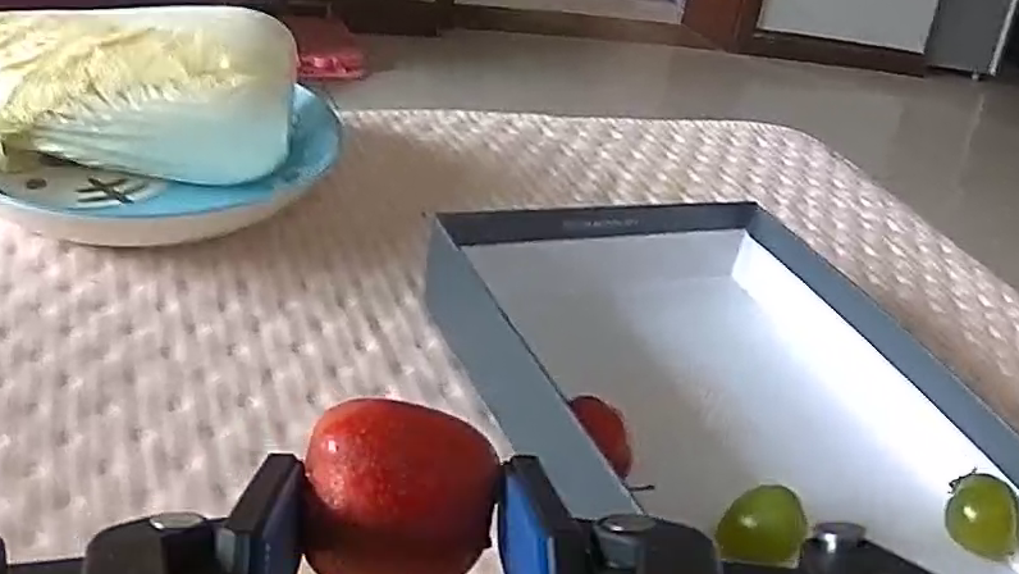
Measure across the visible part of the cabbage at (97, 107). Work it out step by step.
True span ≈ 7.4 cm
Endpoints: (97, 10), (97, 167)
Apparent span = 167 - 10 = 157 px
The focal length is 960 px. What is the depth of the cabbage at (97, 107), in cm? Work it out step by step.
Depth = focal length * true span / apparent span = 960 * 7.4 / 157 = 45.2 cm
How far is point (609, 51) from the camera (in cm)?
249.8
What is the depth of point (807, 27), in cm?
271.6
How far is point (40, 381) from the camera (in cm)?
32.5
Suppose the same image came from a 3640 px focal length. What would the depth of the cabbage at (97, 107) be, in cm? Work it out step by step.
Depth = focal length * true span / apparent span = 3640 * 7.4 / 157 = 171.6 cm
